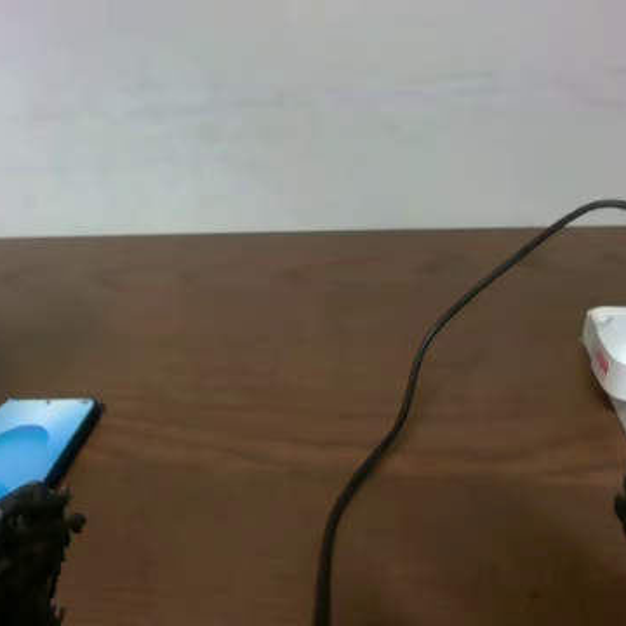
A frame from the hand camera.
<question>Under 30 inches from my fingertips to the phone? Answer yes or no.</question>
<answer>Yes</answer>
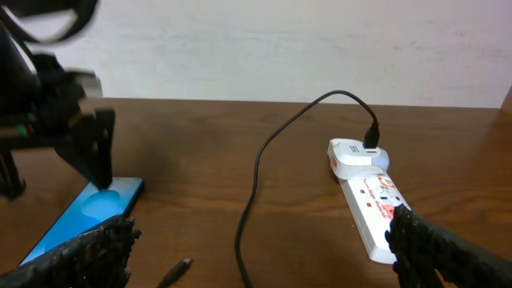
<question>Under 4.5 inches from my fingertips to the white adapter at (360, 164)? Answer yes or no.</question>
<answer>No</answer>
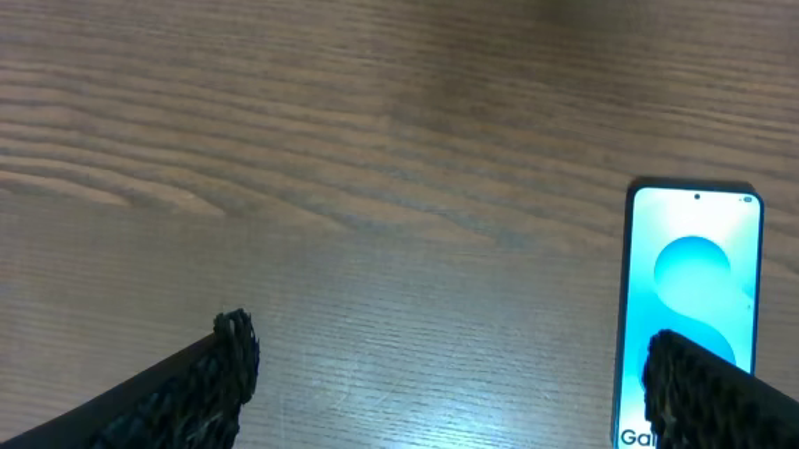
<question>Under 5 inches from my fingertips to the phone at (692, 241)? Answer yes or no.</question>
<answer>No</answer>
